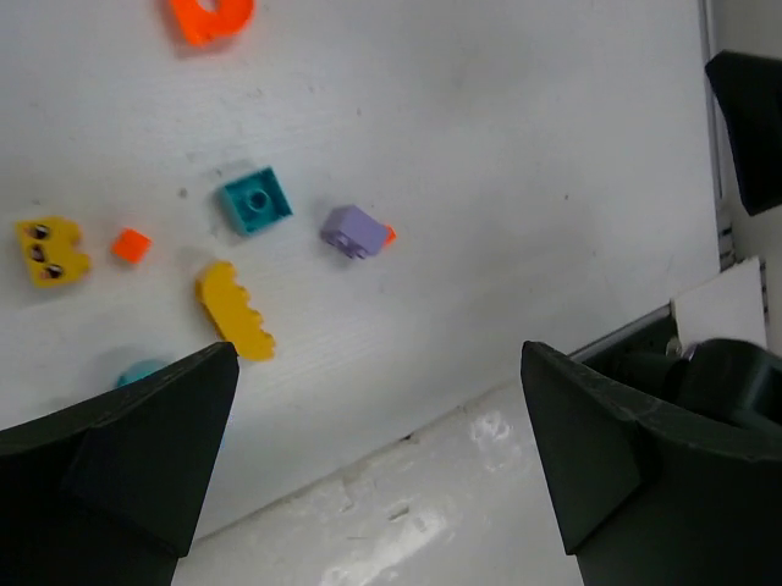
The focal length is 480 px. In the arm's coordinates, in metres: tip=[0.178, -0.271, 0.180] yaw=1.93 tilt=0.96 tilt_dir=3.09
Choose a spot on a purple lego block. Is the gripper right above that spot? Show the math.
Purple lego block: at (357, 235)
Going straight down, the gripper lands at: (261, 319)
Error right in the picture ≈ 0.061 m
Error up in the picture ≈ 0.051 m
Picture right, in the arm's axes = (cos(yaw), sin(yaw)) = (cos(1.93), sin(1.93)) = (-0.352, 0.936)
Picture up, in the arm's axes = (-sin(yaw), cos(yaw)) = (-0.936, -0.352)
Move = error right × picture right + error up × picture up = 0.061 × (-0.352, 0.936) + 0.051 × (-0.936, -0.352) = (-0.069, 0.039) m
New position = tip + move = (0.178, -0.271) + (-0.069, 0.039) = (0.109, -0.232) m
Distance to move = √((-0.069)² + 0.039²) = 0.079 m
Lined up (within 0.02 m)? 0.079 ≥ 0.02, so no
